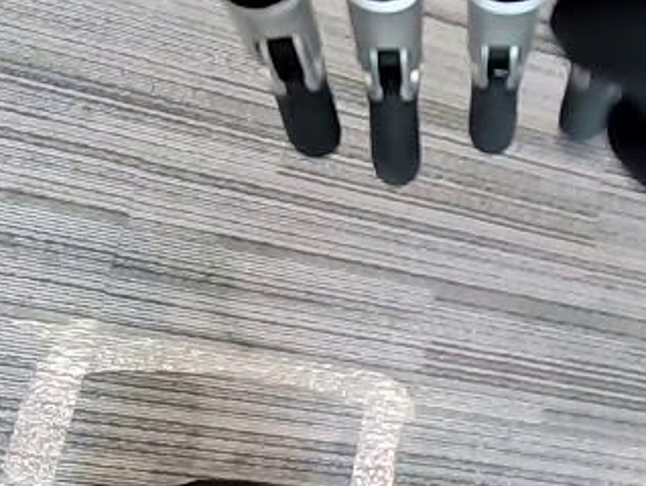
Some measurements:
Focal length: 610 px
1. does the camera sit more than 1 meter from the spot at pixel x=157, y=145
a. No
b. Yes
a
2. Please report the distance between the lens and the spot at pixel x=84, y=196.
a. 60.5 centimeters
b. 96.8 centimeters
a
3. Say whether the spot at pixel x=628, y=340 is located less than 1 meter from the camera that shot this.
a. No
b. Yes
b
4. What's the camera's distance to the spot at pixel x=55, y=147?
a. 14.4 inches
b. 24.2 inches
b
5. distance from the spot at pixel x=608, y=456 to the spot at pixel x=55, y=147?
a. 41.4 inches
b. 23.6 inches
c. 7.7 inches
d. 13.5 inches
b
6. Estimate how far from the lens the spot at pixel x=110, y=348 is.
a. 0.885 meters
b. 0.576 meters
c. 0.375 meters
b
